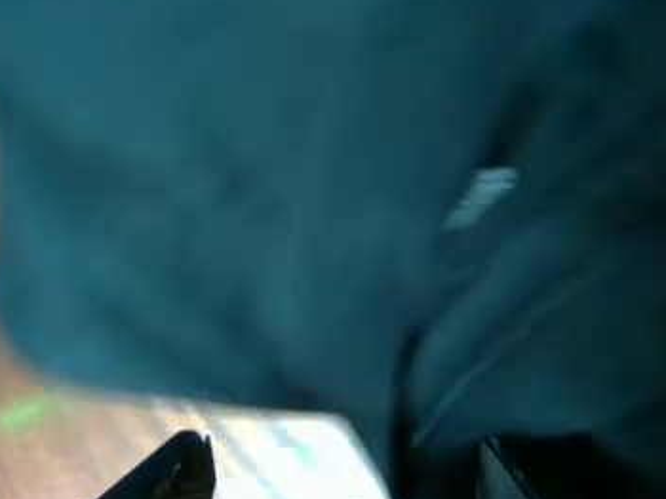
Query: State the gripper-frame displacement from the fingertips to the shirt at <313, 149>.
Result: 0.6 cm left; 3.5 cm up; 5.2 cm forward.
